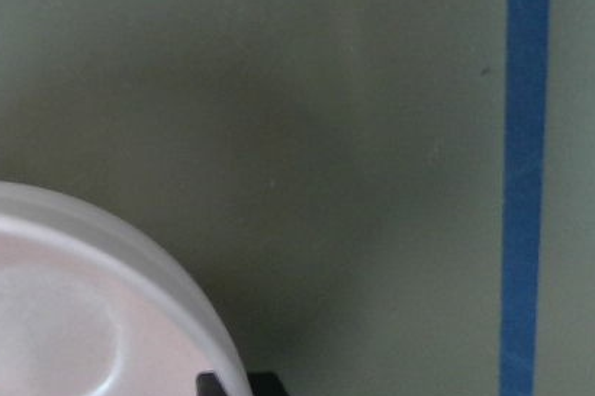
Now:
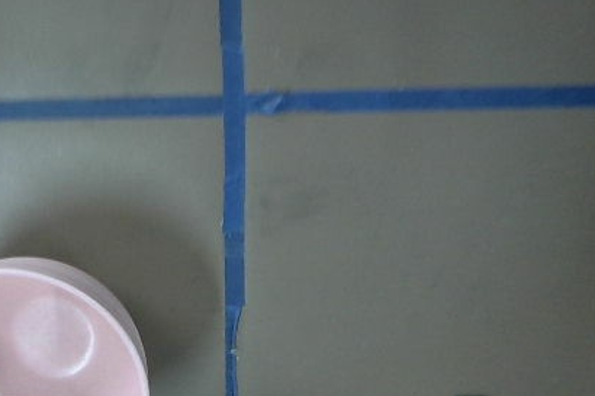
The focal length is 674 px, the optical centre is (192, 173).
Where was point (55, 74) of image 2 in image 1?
out of view
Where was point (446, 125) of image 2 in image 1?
out of view
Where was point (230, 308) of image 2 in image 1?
out of view
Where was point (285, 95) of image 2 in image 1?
out of view
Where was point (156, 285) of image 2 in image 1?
out of view
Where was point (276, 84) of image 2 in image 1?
out of view
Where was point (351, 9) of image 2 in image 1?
out of view
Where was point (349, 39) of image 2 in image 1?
out of view
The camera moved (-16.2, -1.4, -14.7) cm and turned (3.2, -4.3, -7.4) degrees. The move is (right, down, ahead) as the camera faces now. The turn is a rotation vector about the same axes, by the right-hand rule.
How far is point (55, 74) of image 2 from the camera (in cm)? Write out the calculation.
Same point in image 1: out of view, so can't triangulate
Estimated depth ≈ 31.4 cm
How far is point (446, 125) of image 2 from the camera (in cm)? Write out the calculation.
Same point in image 1: out of view, so can't triangulate
Estimated depth ≈ 30.5 cm
